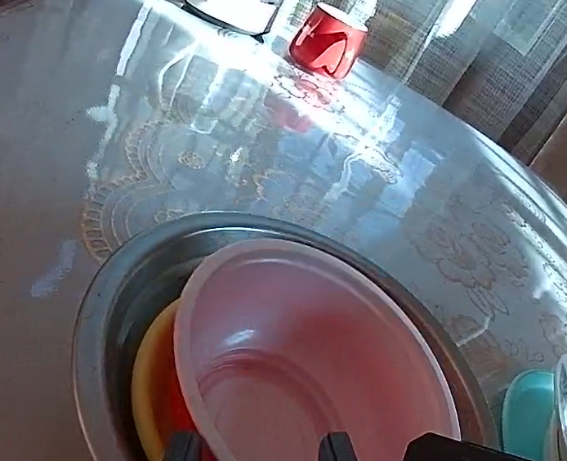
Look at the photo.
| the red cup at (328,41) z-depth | 63.5 cm. |
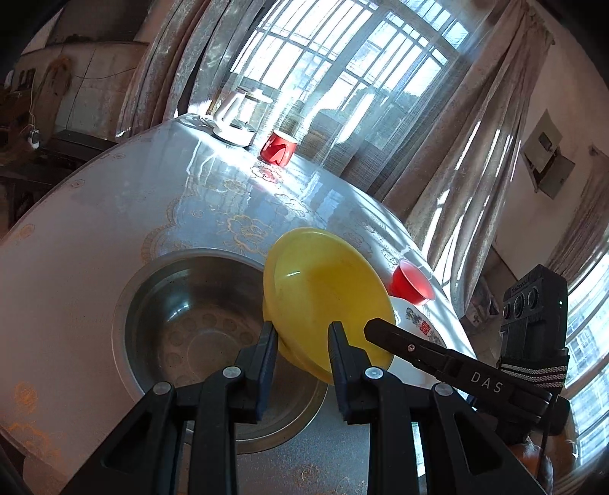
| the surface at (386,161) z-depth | 112.3 cm. |
